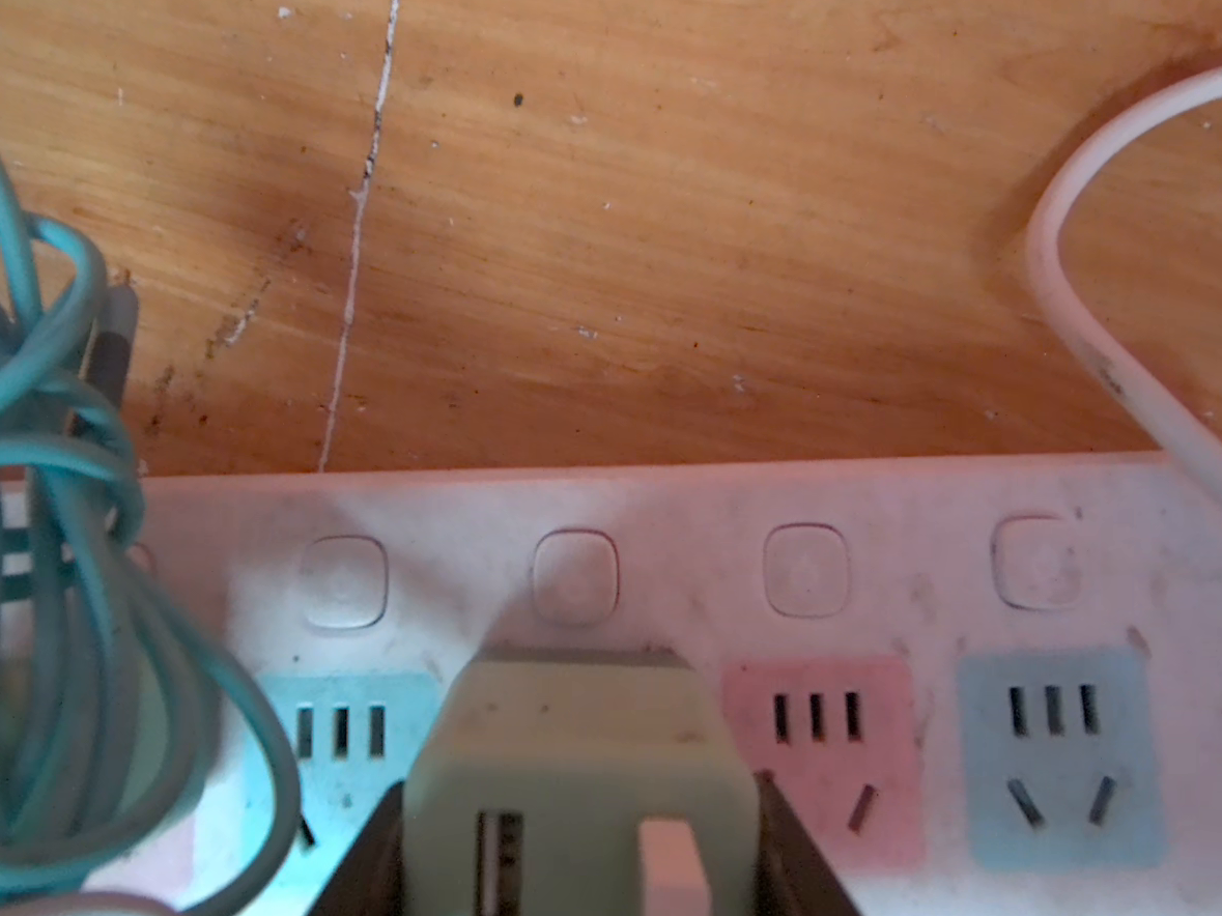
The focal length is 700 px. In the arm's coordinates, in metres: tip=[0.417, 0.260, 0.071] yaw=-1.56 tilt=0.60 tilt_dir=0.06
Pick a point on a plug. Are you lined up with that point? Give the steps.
Plug: pixel (578, 816)
Spot straight below the gripper: (571, 813)
Error right in the image ≈ 0.002 m
Error up in the image ≈ 0.007 m
Image right, in the arm's axes = (cos(yaw), sin(yaw)) = (cos(-1.56), sin(-1.56)) = (0.011, -1.000)
Image up, in the arm's axes = (-sin(yaw), cos(yaw)) = (1.000, 0.011)
Move = error right * image right + error up * image up = 0.002 * (0.011, -1.000) + 0.007 * (1.000, 0.011) = (0.007, -0.002) m
New position = tip + move = (0.417, 0.260) + (0.007, -0.002) = (0.424, 0.258) m
Length of the move = sqrt(0.007^2 + (-0.002)^2) = 0.007 m
Lined up (within 0.02 m)? 0.007 < 0.02, so yes
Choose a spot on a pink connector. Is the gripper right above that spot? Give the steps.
Pink connector: pixel (674, 900)
Spot straight below the gripper: (571, 813)
Error right in the image ≈ 0.011 m
Error up in the image ≈ 0.004 m
Image right, in the arm's axes = (cos(yaw), sin(yaw)) = (cos(-1.56), sin(-1.56)) = (0.011, -1.000)
Image up, in the arm's axes = (-sin(yaw), cos(yaw)) = (1.000, 0.011)
Move = error right * image right + error up * image up = 0.011 * (0.011, -1.000) + 0.004 * (1.000, 0.011) = (0.004, -0.011) m
New position = tip + move = (0.417, 0.260) + (0.004, -0.011) = (0.421, 0.249) m
Length of the move = sqrt(0.004^2 + (-0.011)^2) = 0.012 m
Lined up (within 0.02 m)? 0.012 < 0.02, so yes
